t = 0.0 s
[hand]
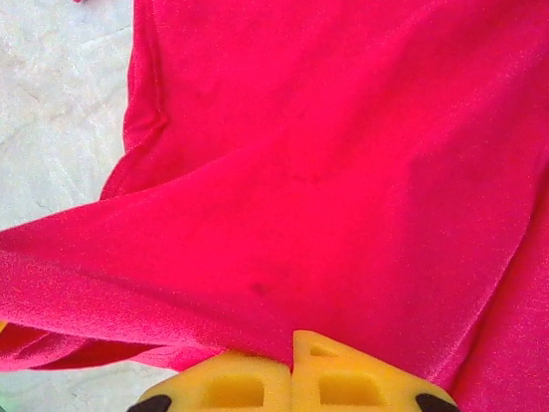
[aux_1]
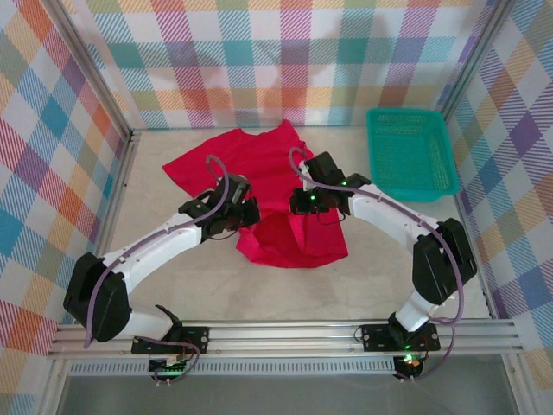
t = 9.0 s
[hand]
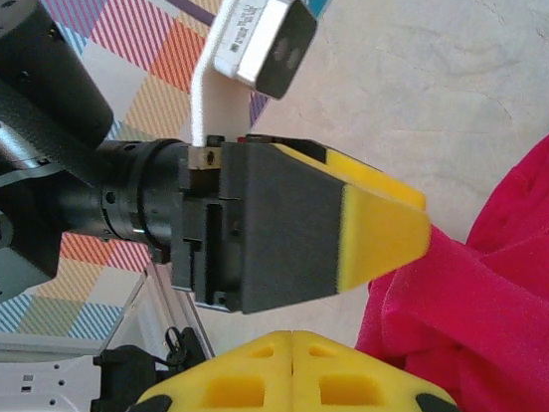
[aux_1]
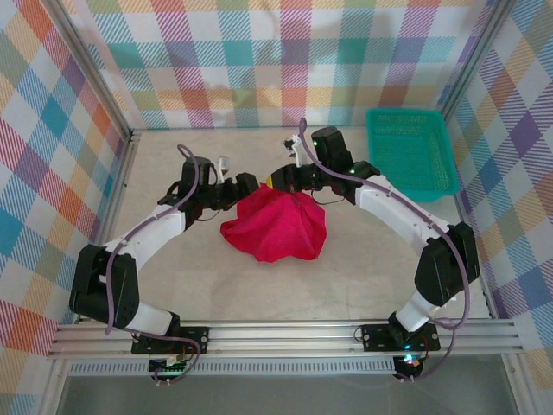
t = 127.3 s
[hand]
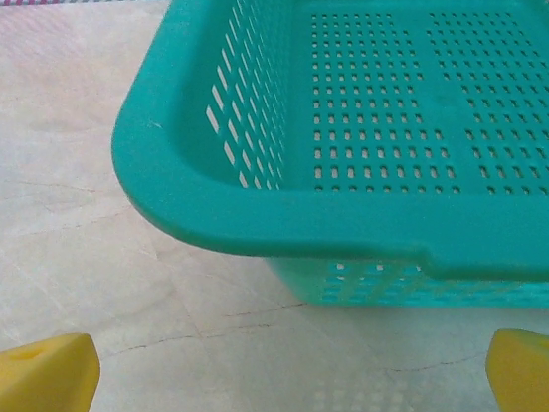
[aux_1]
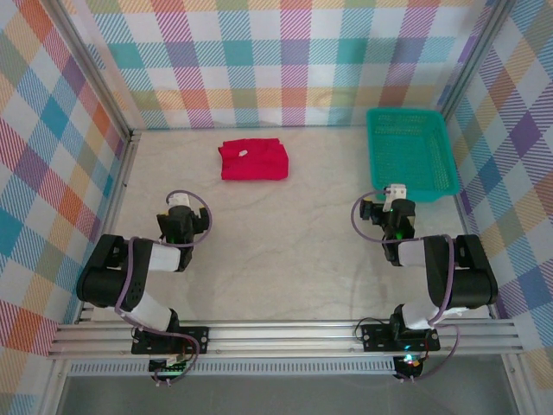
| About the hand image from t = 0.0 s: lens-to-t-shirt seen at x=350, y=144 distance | 212 millimeters |
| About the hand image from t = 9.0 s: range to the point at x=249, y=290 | 133 millimeters |
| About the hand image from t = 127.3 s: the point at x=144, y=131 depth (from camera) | 85 millimeters |
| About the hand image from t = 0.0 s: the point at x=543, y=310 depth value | 164 millimeters |
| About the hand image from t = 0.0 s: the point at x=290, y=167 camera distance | 221 millimeters |
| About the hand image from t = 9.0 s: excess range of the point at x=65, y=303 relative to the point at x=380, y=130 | 284 millimeters |
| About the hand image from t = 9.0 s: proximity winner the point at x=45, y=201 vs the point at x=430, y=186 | The point at x=45, y=201 |
